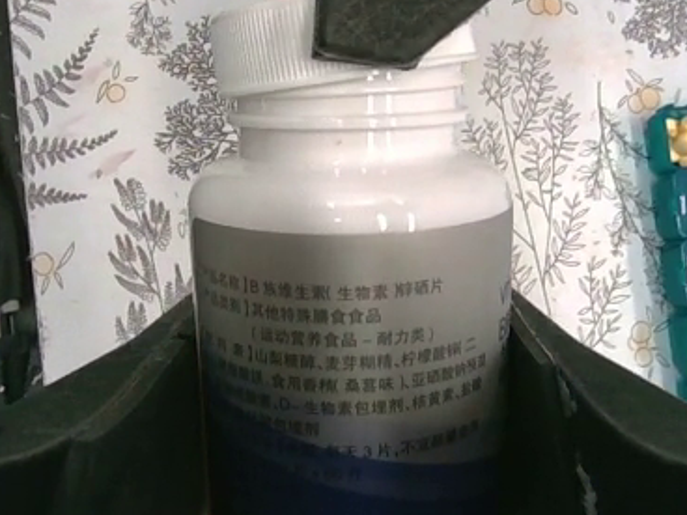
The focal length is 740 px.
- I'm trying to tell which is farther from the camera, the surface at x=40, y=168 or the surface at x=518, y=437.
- The surface at x=40, y=168
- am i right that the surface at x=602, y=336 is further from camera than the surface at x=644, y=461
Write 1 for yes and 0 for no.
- 1
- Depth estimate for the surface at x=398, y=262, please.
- Approx. 9.4 cm
